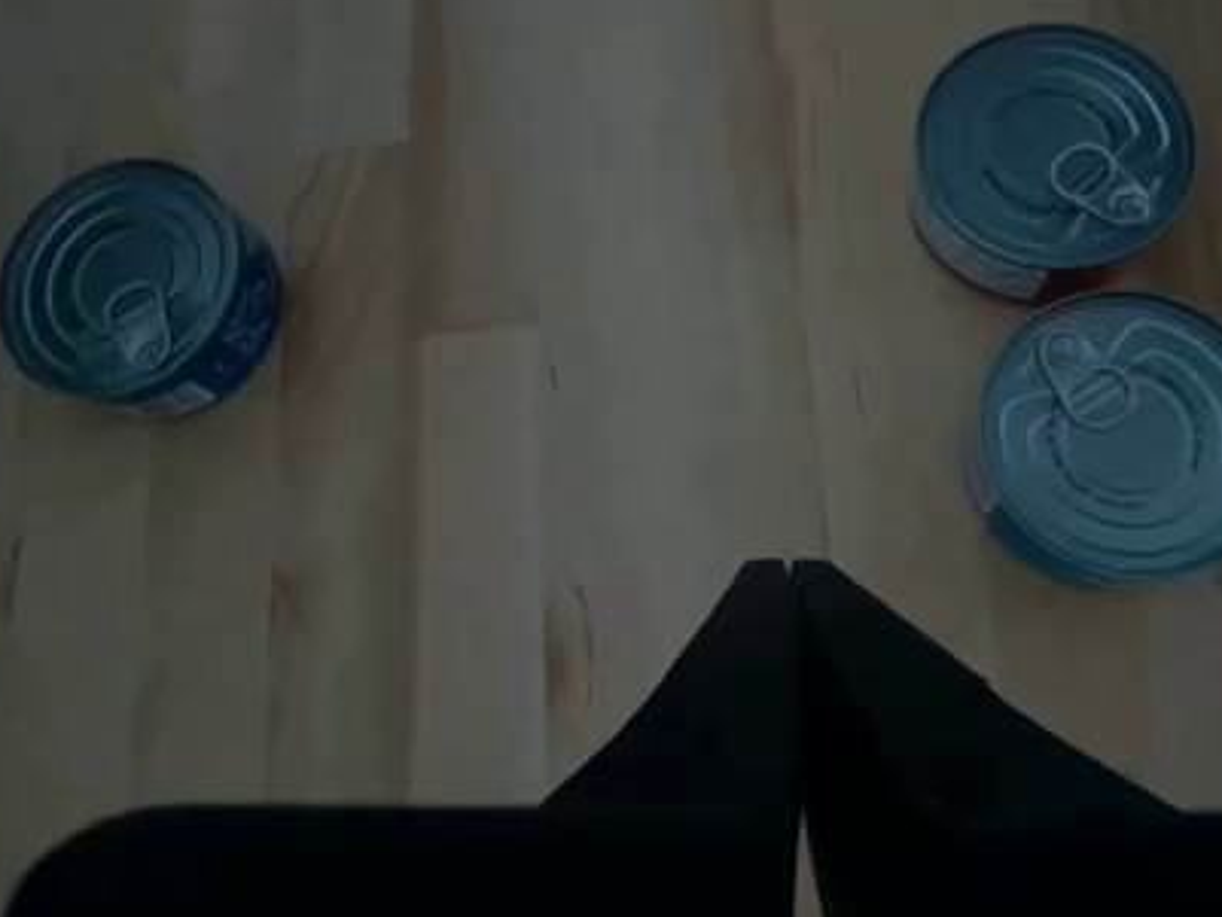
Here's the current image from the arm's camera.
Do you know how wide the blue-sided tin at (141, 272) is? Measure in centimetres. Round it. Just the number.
9
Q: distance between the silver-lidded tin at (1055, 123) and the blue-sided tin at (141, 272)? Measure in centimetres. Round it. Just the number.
30
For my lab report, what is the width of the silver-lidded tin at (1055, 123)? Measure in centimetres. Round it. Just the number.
9
